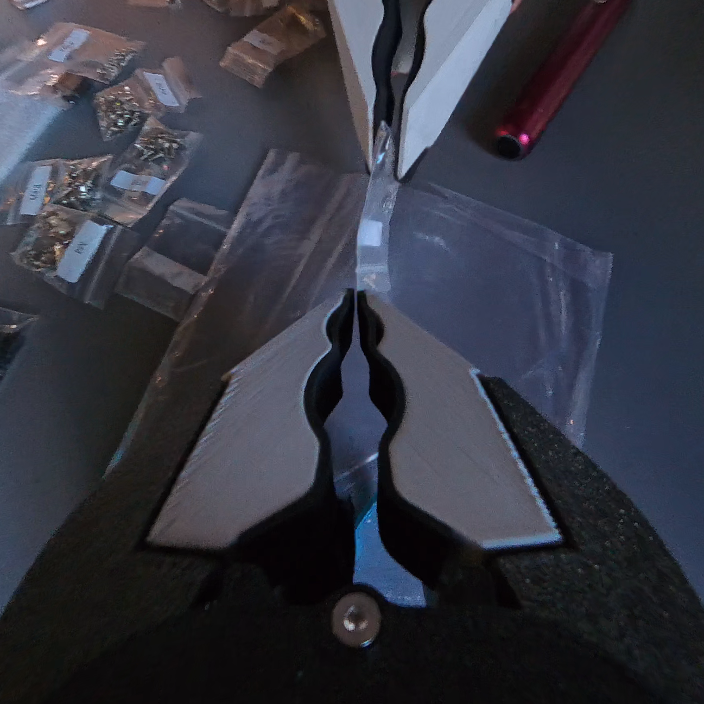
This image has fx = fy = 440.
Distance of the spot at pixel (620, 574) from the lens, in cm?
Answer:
6.0 centimetres from the camera.
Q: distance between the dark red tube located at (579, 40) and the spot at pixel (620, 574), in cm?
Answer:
They're about 24.9 centimetres apart.
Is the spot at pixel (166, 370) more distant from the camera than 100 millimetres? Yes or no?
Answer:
yes
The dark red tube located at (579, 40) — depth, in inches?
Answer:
Roughly 8.2 inches from the viewpoint.
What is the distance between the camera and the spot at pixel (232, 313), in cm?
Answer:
About 19.8 centimetres.
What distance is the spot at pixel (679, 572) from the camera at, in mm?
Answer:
Its depth is about 61 millimetres.
